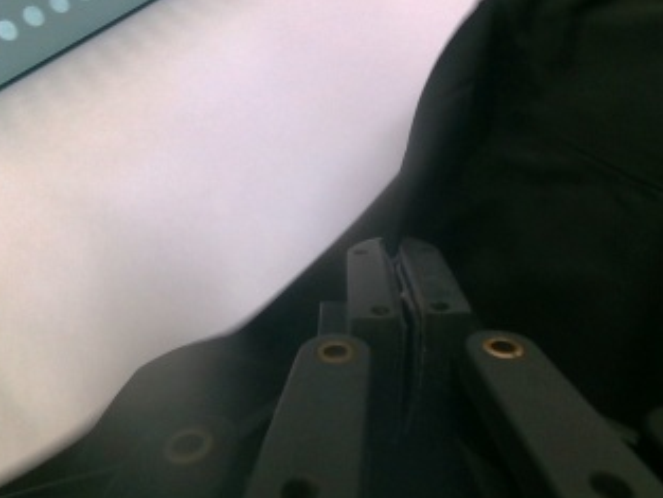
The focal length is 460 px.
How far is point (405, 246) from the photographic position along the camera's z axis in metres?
0.109

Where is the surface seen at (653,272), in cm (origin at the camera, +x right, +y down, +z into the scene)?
(10.7, 0.8, 14.8)

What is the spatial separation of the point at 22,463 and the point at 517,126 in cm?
21.0

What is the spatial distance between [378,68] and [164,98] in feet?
0.334

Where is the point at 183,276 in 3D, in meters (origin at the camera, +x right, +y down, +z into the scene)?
(-0.051, 0.010, 0.162)

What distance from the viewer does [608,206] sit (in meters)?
0.167

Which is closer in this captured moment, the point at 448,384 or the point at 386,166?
the point at 448,384

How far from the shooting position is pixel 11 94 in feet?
0.798

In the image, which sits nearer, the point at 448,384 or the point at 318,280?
the point at 448,384

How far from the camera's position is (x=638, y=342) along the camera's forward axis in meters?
0.131

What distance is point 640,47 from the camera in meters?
0.197

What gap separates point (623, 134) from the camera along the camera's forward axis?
0.594 ft

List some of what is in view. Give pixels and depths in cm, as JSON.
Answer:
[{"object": "black cloth", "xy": [623, 155], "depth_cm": 17.7}]

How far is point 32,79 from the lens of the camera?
9.76 inches

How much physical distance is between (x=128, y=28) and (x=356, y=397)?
275 millimetres

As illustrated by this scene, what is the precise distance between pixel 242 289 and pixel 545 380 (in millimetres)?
110

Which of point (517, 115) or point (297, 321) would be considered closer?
point (297, 321)

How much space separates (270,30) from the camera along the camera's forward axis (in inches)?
9.45
